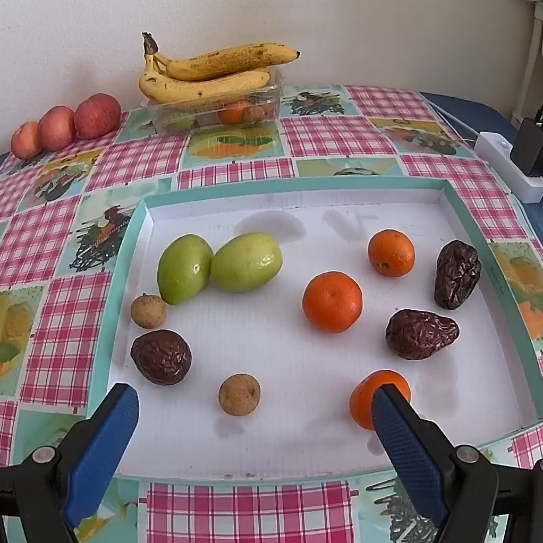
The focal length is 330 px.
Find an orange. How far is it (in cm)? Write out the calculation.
Pixel: (332, 302)
Edge pixels: (310, 323), (353, 280)
Size in the image = √((353 − 310)² + (323 − 280)²) = 61 px
Physical size ≈ 3.8 cm
Distance from the camera = focal length × physical size / size in the image = 330 × 3.8 / 61 = 20.6 cm
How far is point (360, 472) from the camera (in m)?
0.16
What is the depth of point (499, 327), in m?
0.20
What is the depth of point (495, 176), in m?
0.29
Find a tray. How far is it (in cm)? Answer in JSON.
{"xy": [482, 388], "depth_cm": 18.0}
